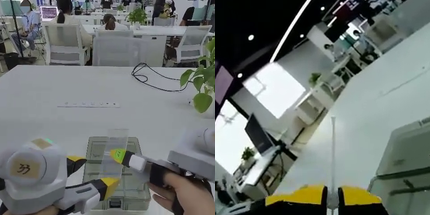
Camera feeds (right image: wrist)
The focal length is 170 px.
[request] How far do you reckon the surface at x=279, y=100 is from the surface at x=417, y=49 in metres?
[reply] 5.08 metres
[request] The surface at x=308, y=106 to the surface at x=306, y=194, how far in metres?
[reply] I'd say 4.97 metres.
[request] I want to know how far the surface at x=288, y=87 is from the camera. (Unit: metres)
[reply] It's roughly 5.64 metres from the lens.
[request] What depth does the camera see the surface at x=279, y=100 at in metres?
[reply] Somewhere near 5.36 metres.
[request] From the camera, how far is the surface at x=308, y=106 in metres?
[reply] I'd estimate 5.04 metres.
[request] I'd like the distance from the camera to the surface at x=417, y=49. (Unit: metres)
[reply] 0.62 metres, roughly.
